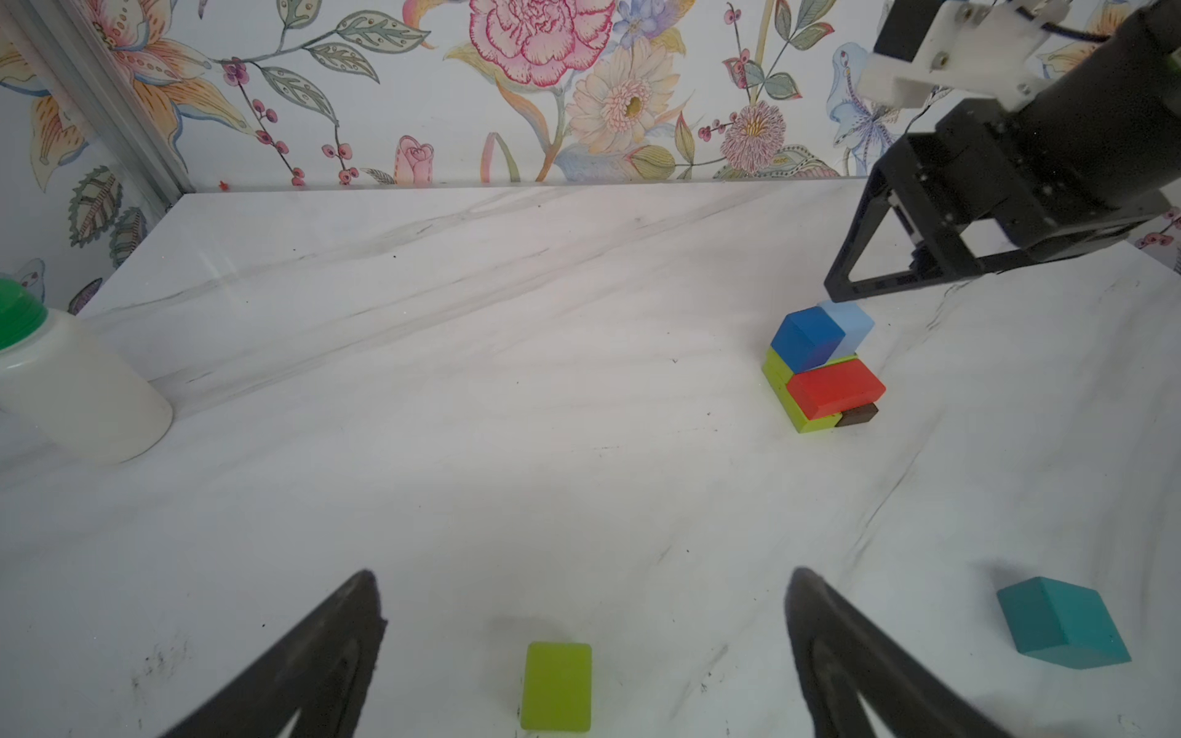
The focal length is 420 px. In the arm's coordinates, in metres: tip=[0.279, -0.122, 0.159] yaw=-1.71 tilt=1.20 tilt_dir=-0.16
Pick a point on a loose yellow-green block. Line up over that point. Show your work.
Loose yellow-green block: pixel (555, 686)
Spot straight below the gripper: (565, 678)
Error right in the picture ≈ -0.005 m
Error up in the picture ≈ -0.003 m
Picture right, in the arm's axes = (cos(yaw), sin(yaw)) = (cos(-1.71), sin(-1.71)) = (-0.139, -0.990)
Picture up, in the arm's axes = (-sin(yaw), cos(yaw)) = (0.990, -0.139)
Move = error right × picture right + error up × picture up = -0.005 × (-0.139, -0.990) + (-0.003) × (0.990, -0.139) = (-0.002, 0.005) m
New position = tip + move = (0.279, -0.122) + (-0.002, 0.005) = (0.277, -0.117) m
Distance to move = √((-0.002)² + 0.005²) = 0.005 m
Lined up already (within 0.02 m)? 0.005 < 0.02, so yes
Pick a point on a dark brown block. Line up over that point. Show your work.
Dark brown block: pixel (860, 416)
Spot straight below the gripper: (565, 678)
Error right in the picture ≈ 0.214 m
Error up in the picture ≈ 0.148 m
Picture right, in the arm's axes = (cos(yaw), sin(yaw)) = (cos(-1.71), sin(-1.71)) = (-0.139, -0.990)
Picture up, in the arm's axes = (-sin(yaw), cos(yaw)) = (0.990, -0.139)
Move = error right × picture right + error up × picture up = 0.214 × (-0.139, -0.990) + 0.148 × (0.990, -0.139) = (0.117, -0.232) m
New position = tip + move = (0.279, -0.122) + (0.117, -0.232) = (0.396, -0.354) m
Distance to move = √(0.117² + (-0.232)²) = 0.260 m
Lined up already (within 0.02 m)? 0.260 ≥ 0.02, so no
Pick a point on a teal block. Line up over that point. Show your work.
Teal block: pixel (1061, 623)
Spot straight below the gripper: (565, 678)
Error right in the picture ≈ 0.251 m
Error up in the picture ≈ 0.020 m
Picture right, in the arm's axes = (cos(yaw), sin(yaw)) = (cos(-1.71), sin(-1.71)) = (-0.139, -0.990)
Picture up, in the arm's axes = (-sin(yaw), cos(yaw)) = (0.990, -0.139)
Move = error right × picture right + error up × picture up = 0.251 × (-0.139, -0.990) + 0.020 × (0.990, -0.139) = (-0.015, -0.251) m
New position = tip + move = (0.279, -0.122) + (-0.015, -0.251) = (0.264, -0.373) m
Distance to move = √((-0.015)² + (-0.251)²) = 0.251 m
Lined up already (within 0.02 m)? 0.251 ≥ 0.02, so no
